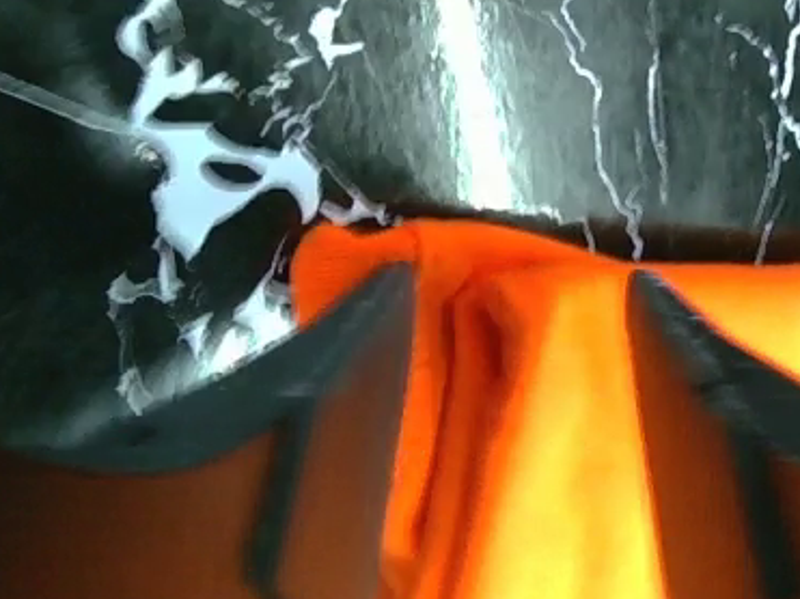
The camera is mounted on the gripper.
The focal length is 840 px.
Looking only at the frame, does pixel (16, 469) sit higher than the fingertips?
No.

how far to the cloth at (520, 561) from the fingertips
I'd put it at 5.2 centimeters.

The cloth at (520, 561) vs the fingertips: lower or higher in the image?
The cloth at (520, 561) is lower in the image.

